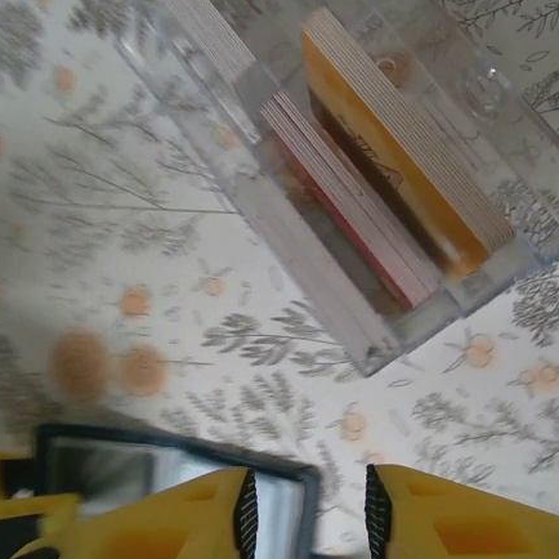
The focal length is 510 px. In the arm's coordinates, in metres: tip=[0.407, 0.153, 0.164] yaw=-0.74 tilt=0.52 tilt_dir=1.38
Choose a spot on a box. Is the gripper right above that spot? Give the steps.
Box: at (546, 182)
Spot straight below the gripper: (399, 371)
Error right in the picture: about 0.065 m
Error up in the picture: about 0.083 m
Picture right, in the arm's axes = (cos(yaw), sin(yaw)) = (cos(-0.74), sin(-0.74)) = (0.738, -0.674)
Picture up, in the arm's axes = (-sin(yaw), cos(yaw)) = (0.674, 0.738)
Move = error right * picture right + error up * picture up = 0.065 * (0.738, -0.674) + 0.083 * (0.674, 0.738) = (0.104, 0.017) m
Goal = tip + move = (0.407, 0.153) + (0.104, 0.017) = (0.511, 0.170) m
Distance to move = sqrt(0.104^2 + 0.017^2) = 0.105 m
Lined up (within 0.02 m)? 0.105 >= 0.02, so no
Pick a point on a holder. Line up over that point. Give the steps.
Holder: at (148, 466)
Spot straight below the gripper: (399, 371)
Error right in the picture: about -0.133 m
Error up in the picture: about -0.053 m
Picture right, in the arm's axes = (cos(yaw), sin(yaw)) = (cos(-0.74), sin(-0.74)) = (0.738, -0.674)
Picture up, in the arm's axes = (-sin(yaw), cos(yaw)) = (0.674, 0.738)
Move = error right * picture right + error up * picture up = -0.133 * (0.738, -0.674) + (-0.053) * (0.674, 0.738) = (-0.134, 0.051) m
Goal = tip + move = (0.407, 0.153) + (-0.134, 0.051) = (0.273, 0.204) m
Distance to move = sqrt((-0.134)^2 + 0.051^2) = 0.143 m
Lined up before moving (within 0.02 m)? 0.143 >= 0.02, so no
